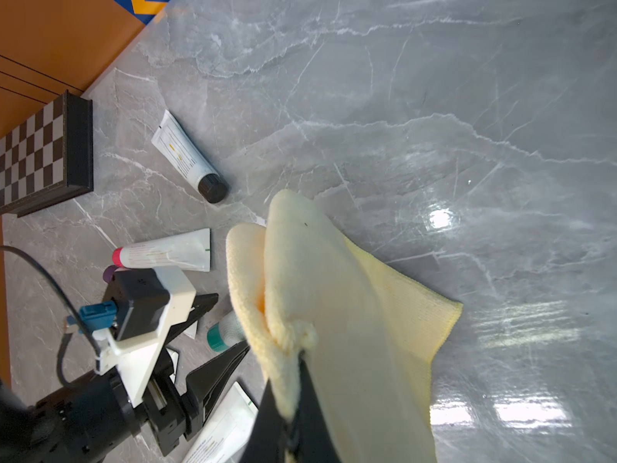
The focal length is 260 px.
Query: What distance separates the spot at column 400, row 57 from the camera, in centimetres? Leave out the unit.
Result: 23.7
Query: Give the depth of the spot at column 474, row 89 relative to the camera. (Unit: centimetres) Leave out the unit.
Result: 21.5
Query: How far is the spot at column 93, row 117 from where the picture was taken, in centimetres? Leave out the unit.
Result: 43.8
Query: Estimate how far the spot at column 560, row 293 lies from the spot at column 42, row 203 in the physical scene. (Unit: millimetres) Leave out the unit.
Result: 755
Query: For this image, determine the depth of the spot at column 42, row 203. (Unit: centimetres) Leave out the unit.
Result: 47.0
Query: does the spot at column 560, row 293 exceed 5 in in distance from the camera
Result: Yep.
